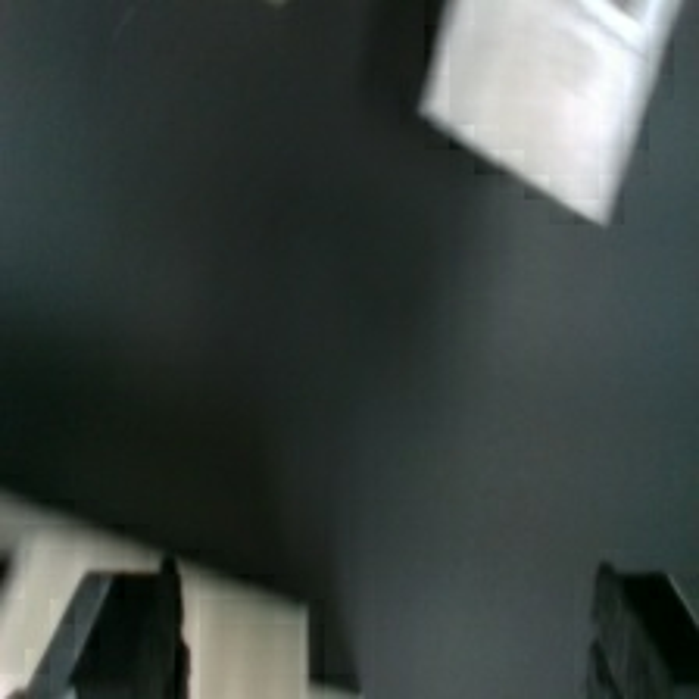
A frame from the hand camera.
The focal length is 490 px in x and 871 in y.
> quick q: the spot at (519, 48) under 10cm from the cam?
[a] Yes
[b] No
[a] Yes
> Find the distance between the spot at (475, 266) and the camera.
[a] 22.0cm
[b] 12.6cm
[b] 12.6cm
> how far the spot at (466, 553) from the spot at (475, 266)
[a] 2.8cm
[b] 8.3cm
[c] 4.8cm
[c] 4.8cm
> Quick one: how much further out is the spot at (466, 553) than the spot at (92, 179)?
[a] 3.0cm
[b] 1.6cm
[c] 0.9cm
[a] 3.0cm
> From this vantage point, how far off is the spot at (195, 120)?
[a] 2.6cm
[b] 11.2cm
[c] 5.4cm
[b] 11.2cm
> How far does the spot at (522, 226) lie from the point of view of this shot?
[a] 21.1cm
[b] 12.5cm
[b] 12.5cm
